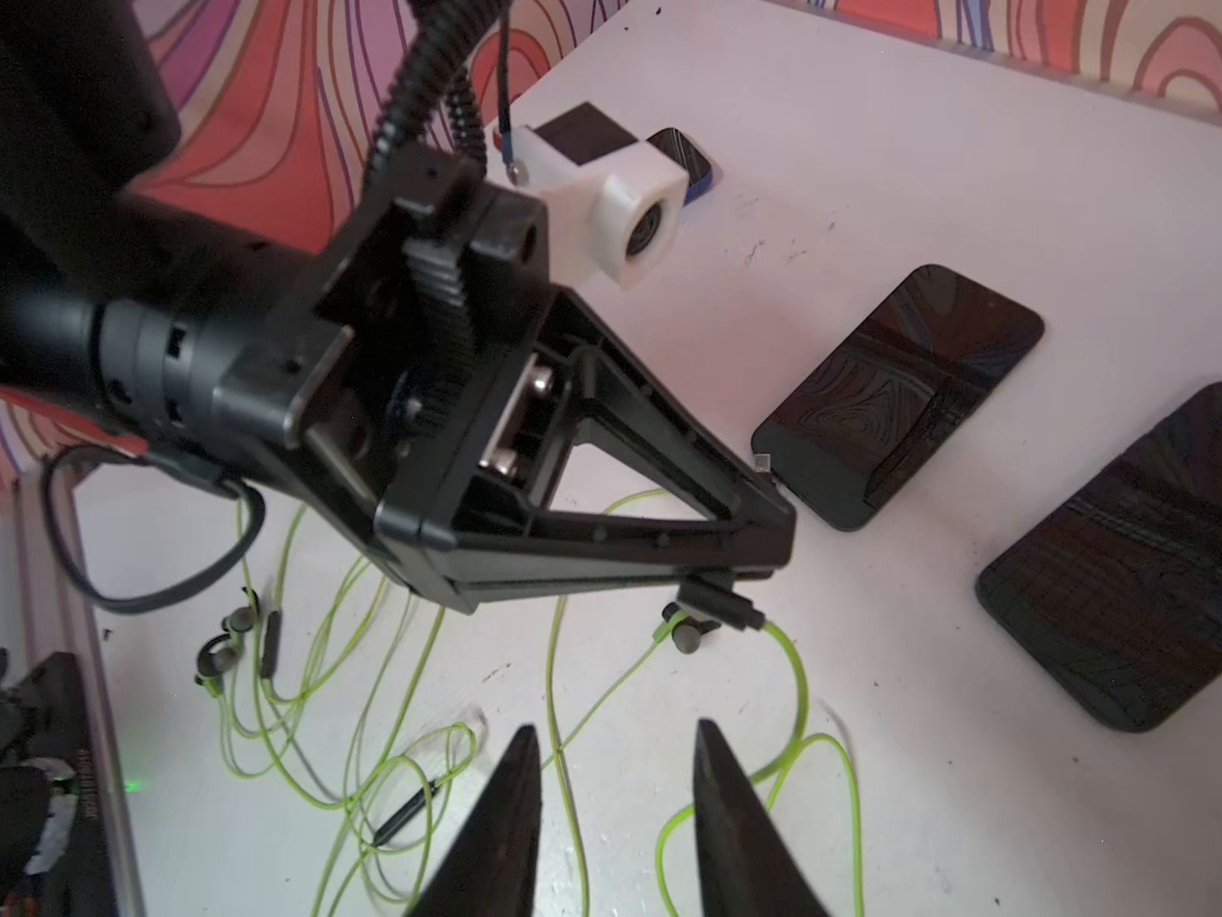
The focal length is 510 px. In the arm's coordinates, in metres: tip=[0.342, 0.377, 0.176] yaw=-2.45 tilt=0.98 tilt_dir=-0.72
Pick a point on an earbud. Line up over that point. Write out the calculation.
Earbud: pixel (684, 639)
Going straight down, the gripper lands at: (704, 756)
Error right in the image ≈ -0.004 m
Error up in the image ≈ 0.045 m
Image right, in the arm's axes = (cos(yaw), sin(yaw)) = (cos(-2.45), sin(-2.45)) = (-0.770, -0.638)
Image up, in the arm's axes = (-sin(yaw), cos(yaw)) = (0.638, -0.770)
Move = error right × image right + error up × image up = -0.004 × (-0.770, -0.638) + 0.045 × (0.638, -0.770) = (0.032, -0.032) m
Goal = tip + move = (0.342, 0.377) + (0.032, -0.032) = (0.374, 0.345) m
Length of the move = √(0.032² + (-0.032)²) = 0.045 m
Lined up to begin with (within 0.02 m)? 0.045 ≥ 0.02, so no
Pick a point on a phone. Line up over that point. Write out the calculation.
Phone: pixel (894, 399)
Going straight down, the gripper lands at: (704, 756)
Error right in the image ≈ 0.112 m
Error up in the image ≈ 0.156 m
Image right, in the arm's axes = (cos(yaw), sin(yaw)) = (cos(-2.45), sin(-2.45)) = (-0.770, -0.638)
Image up, in the arm's axes = (-sin(yaw), cos(yaw)) = (0.638, -0.770)
Move = error right × image right + error up × image up = 0.112 × (-0.770, -0.638) + 0.156 × (0.638, -0.770) = (0.013, -0.192) m
Goal = tip + move = (0.342, 0.377) + (0.013, -0.192) = (0.355, 0.185) m
Length of the move = √(0.013² + (-0.192)²) = 0.192 m
Lined up to begin with (within 0.02 m)? 0.192 ≥ 0.02, so no
